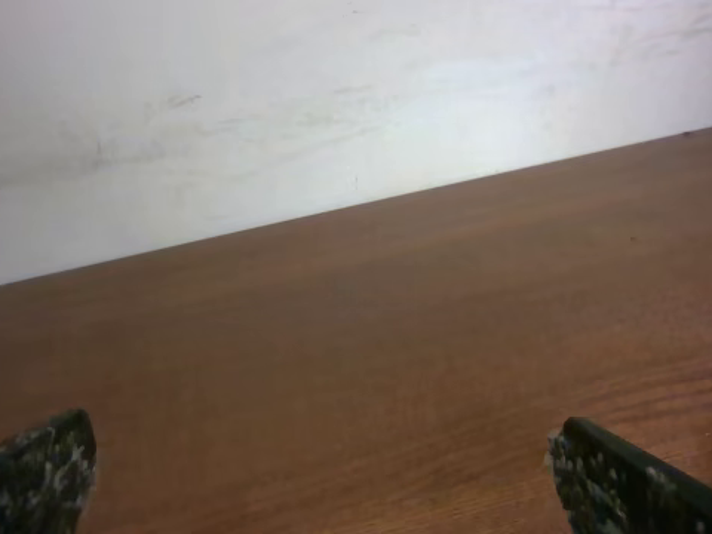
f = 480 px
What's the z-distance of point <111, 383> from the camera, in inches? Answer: 15 inches
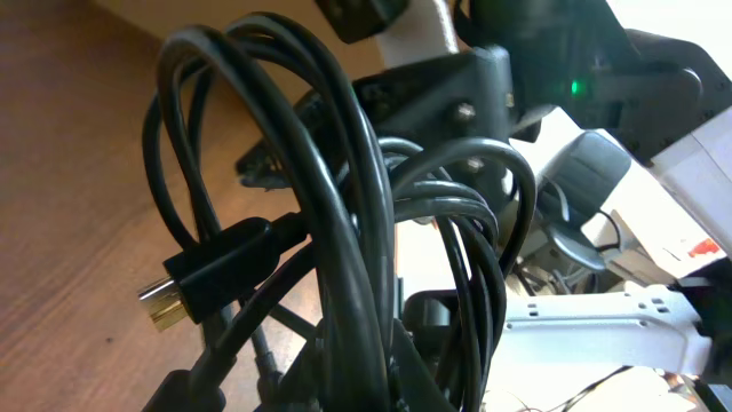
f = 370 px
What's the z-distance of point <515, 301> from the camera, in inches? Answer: 15 inches
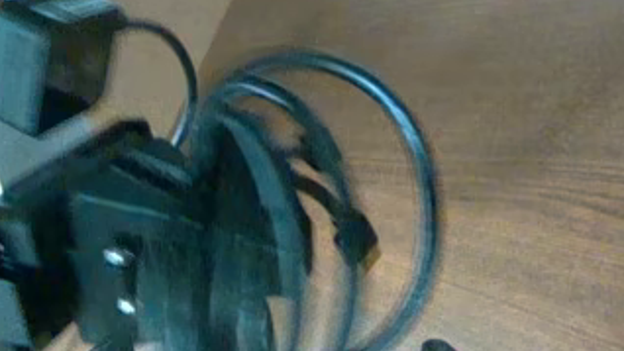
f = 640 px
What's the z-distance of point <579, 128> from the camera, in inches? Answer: 17 inches
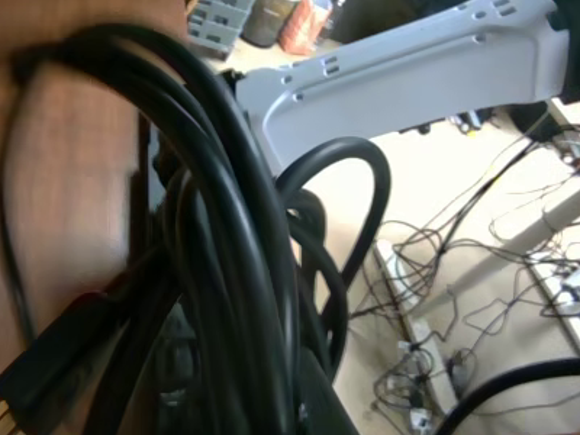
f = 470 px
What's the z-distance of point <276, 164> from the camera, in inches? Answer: 12 inches
